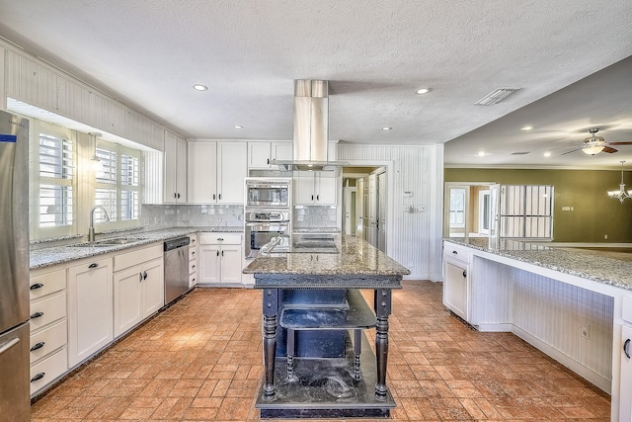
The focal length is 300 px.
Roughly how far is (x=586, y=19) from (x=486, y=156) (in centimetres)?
601

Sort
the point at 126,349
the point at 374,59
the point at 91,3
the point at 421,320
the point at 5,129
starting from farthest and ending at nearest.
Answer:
1. the point at 421,320
2. the point at 126,349
3. the point at 374,59
4. the point at 91,3
5. the point at 5,129

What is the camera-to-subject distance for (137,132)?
3.49 metres

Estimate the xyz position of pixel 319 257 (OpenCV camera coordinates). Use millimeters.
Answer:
(24, 328, 2143)

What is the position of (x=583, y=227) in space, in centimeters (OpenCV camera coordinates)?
(770, 48, 874)

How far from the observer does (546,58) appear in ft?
7.01

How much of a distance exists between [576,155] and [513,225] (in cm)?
251

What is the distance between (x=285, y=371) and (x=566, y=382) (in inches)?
78.8

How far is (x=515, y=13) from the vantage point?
5.41ft

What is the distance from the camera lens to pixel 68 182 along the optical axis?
280 cm

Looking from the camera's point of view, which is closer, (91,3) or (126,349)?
(91,3)

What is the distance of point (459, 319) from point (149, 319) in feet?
11.1

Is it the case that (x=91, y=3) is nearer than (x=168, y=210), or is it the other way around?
(x=91, y=3)

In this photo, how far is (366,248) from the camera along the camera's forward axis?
2600 millimetres

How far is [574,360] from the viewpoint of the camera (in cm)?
230

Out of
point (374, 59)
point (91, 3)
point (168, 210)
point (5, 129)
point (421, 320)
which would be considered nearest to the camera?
point (5, 129)

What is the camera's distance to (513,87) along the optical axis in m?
2.65

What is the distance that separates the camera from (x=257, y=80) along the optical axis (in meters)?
2.55

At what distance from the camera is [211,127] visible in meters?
4.13

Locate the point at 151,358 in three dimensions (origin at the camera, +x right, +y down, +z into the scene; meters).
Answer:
(-1.34, 1.20, 2.48)

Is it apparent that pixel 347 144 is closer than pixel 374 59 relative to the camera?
No

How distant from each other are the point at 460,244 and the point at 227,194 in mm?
3404

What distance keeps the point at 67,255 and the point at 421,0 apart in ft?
9.18
